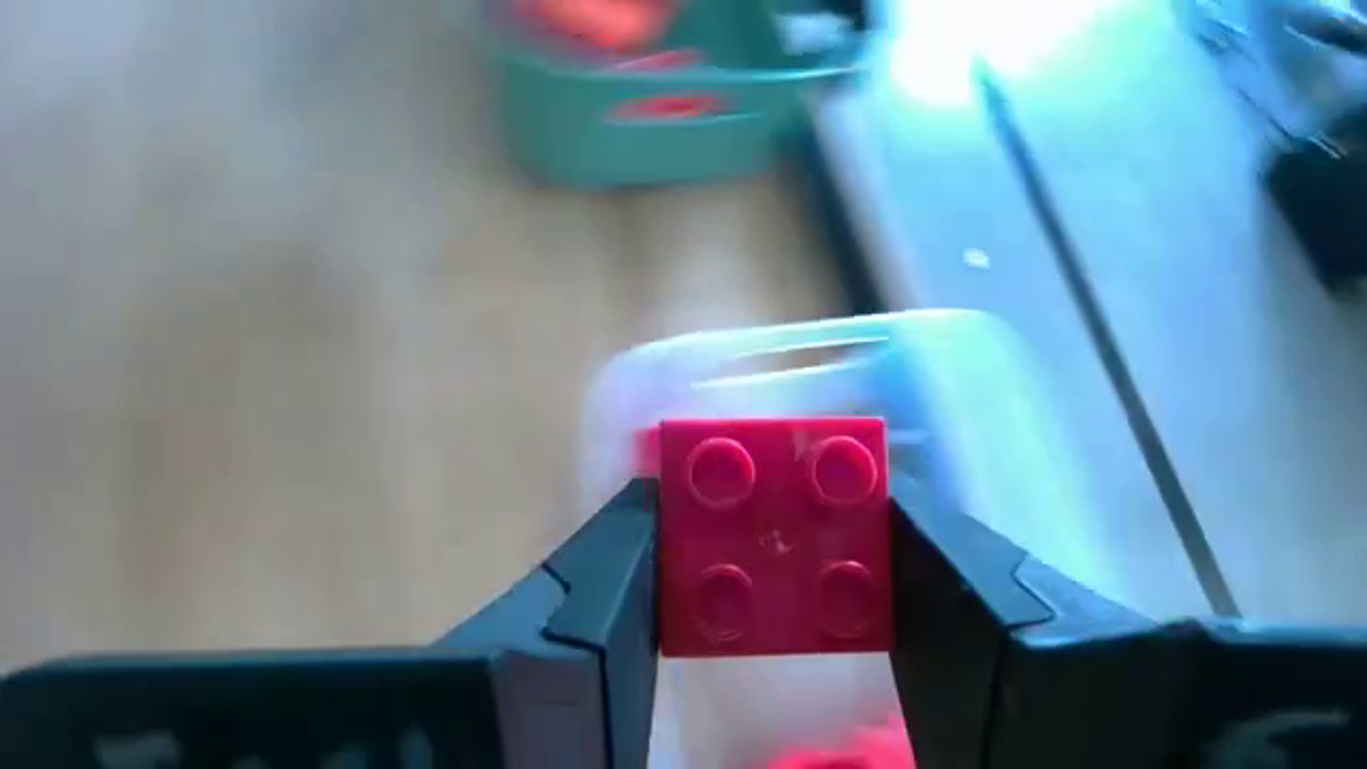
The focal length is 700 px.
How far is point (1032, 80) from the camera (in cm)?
40.6
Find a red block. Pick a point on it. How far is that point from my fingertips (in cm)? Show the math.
Where the fingertips would meet: at (763, 506), depth: about 10.9 cm
Red block: at (776, 586), depth: about 8.8 cm
Ahead = object depth - fingertip depth = 8.8 - 10.9 = -2.1 cm
Right of the fingertips: about 0.0 cm
Down from the fingertips: about 0.7 cm
Total distance = sqrt(ahead^2 + right^2 + down^2) = sqrt((-2.1)^2 + 0.0^2 + 0.7^2) = 2.2 cm
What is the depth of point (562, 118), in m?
0.245
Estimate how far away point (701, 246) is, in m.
0.287
